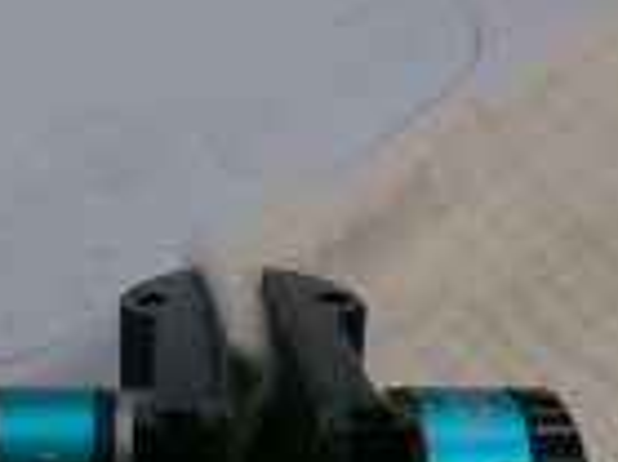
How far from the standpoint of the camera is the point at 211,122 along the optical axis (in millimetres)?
172

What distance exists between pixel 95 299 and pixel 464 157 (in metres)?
0.072

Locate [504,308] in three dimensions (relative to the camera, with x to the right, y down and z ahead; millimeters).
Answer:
(29, 12, 152)

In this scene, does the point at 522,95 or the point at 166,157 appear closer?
the point at 166,157

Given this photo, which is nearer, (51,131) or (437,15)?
(51,131)

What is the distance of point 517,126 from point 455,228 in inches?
1.14

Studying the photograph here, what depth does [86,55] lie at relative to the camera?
0.175m

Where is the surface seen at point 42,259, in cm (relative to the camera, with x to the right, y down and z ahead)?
(-4.1, 0.4, 14.5)

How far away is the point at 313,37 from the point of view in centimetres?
19.4

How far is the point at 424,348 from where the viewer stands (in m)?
0.142

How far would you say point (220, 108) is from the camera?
175 mm

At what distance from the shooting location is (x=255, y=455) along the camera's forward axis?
9.4 cm

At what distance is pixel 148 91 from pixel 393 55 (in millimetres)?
51

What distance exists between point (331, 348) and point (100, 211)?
0.074m

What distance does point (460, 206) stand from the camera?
6.73 inches

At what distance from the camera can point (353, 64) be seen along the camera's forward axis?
19.2 centimetres

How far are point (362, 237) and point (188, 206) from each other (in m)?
0.029

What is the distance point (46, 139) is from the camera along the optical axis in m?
0.160

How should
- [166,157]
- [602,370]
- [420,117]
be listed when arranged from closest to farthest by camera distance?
[602,370]
[166,157]
[420,117]

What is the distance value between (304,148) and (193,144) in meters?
0.020

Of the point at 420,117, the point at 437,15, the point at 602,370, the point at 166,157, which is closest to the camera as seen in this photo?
the point at 602,370

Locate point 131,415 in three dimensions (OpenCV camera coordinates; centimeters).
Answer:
(-1.5, 1.6, 8.0)
